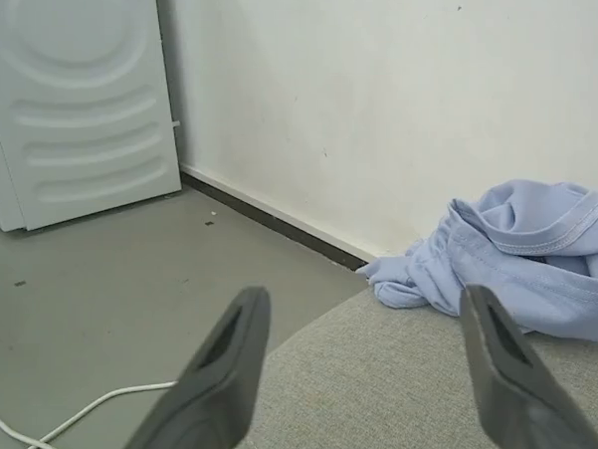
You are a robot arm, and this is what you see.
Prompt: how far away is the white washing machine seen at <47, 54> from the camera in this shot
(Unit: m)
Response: roughly 1.291 m

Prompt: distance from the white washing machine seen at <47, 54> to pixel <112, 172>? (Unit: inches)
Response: roughly 13.8 in

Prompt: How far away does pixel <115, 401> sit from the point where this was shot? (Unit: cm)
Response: roughly 87.1 cm

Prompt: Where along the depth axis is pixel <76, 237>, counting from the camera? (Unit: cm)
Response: roughly 145.9 cm

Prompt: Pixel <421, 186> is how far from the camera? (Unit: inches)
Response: roughly 37.4 in

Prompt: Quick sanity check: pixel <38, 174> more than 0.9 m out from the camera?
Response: yes

